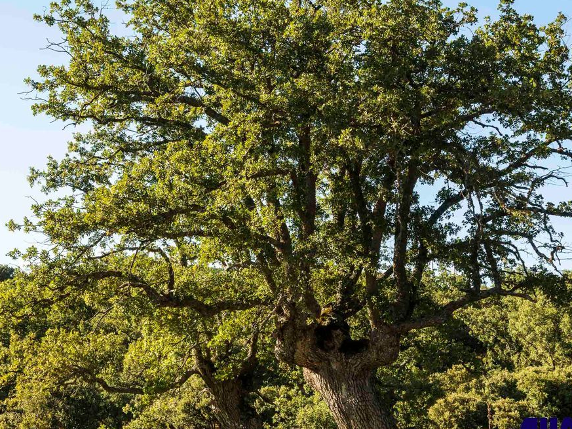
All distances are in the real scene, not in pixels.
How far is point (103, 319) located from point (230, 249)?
3750mm

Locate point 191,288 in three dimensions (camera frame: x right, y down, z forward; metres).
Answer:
(-2.24, 1.76, 14.73)

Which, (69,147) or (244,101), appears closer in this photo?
(244,101)

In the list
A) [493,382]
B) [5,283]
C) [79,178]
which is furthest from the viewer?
[493,382]

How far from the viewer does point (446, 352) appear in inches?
846

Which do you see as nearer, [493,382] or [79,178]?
[79,178]

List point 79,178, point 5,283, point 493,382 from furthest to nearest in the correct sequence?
point 493,382, point 79,178, point 5,283

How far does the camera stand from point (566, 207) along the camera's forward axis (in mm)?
13199

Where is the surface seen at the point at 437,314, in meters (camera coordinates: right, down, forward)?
(3.48, 2.31, 14.27)

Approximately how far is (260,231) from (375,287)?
9.79 ft

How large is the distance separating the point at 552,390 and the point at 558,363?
6125 millimetres

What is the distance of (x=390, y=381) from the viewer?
23016 mm

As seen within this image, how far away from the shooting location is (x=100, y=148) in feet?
51.9

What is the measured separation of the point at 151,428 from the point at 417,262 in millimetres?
16875

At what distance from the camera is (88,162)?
50.8 ft

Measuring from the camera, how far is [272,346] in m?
17.2

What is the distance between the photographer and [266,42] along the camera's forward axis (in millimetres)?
13776

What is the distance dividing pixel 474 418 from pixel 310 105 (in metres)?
10.5

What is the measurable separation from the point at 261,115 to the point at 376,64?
251cm

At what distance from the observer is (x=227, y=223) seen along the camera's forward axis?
12.9 m

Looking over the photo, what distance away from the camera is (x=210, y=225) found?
42.4 ft

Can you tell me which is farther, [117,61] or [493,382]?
[493,382]

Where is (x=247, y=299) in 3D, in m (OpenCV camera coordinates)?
(-0.90, 2.02, 14.76)
